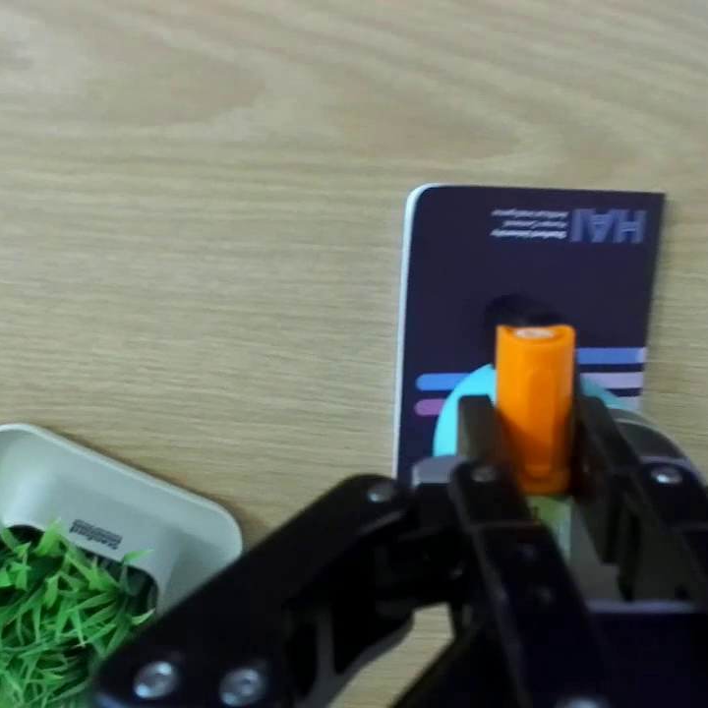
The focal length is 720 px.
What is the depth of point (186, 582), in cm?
38.2
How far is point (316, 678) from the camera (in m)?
0.101
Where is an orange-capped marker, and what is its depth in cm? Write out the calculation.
Pixel: (531, 347)
Edge pixels: (534, 326), (534, 494)
Span in the image = 494 − 326 = 168 px
Actual span ≈ 3.7 cm
Depth = focal length × actual span / span in the image = 720 × 3.7 / 168 = 15.9 cm
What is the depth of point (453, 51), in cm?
34.4
